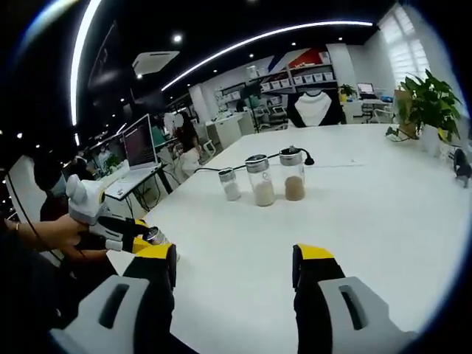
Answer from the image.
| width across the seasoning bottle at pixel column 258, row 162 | 4.9 cm |
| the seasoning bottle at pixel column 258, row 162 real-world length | 12.9 cm |
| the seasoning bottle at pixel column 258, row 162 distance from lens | 34.0 cm |
